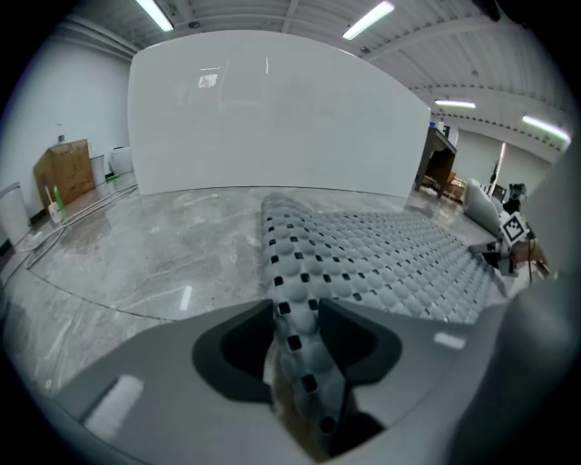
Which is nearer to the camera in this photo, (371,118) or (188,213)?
(188,213)

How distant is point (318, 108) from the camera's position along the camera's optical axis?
1.150ft

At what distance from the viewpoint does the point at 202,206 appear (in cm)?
28.8

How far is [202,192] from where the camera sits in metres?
0.372

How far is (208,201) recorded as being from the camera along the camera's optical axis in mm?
317

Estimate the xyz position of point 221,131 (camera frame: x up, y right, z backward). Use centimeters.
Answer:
(30.3, -21.6, -32.8)

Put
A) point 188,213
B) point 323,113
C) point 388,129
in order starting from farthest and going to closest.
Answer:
point 388,129 → point 323,113 → point 188,213

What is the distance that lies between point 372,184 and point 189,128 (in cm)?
73.1

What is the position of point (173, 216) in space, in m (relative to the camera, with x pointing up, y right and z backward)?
(0.034, -0.258, -0.239)

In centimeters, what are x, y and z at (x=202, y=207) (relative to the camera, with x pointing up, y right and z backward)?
(5.9, -21.3, -28.4)

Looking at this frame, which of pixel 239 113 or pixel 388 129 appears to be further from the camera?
pixel 388 129

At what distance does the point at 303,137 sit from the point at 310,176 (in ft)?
0.449

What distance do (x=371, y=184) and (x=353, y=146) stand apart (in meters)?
0.202

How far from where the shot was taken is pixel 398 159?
1.703 feet

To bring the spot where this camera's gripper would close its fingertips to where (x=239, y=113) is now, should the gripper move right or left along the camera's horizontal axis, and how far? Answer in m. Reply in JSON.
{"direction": "left", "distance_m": 0.169}

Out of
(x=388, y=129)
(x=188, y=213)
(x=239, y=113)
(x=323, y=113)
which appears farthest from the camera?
(x=388, y=129)

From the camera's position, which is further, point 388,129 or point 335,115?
point 388,129

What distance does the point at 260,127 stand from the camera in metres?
0.351

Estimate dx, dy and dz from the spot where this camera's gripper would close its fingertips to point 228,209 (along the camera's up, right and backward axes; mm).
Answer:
(105, -154, -175)

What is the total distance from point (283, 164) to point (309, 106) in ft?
0.687

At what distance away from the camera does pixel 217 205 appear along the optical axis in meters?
0.298

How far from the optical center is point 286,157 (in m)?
0.423

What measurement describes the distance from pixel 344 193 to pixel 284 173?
0.232 metres

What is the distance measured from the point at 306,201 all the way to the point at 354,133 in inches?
13.36

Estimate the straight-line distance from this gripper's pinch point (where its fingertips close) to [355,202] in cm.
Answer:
38.4

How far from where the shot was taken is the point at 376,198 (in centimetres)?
51.4
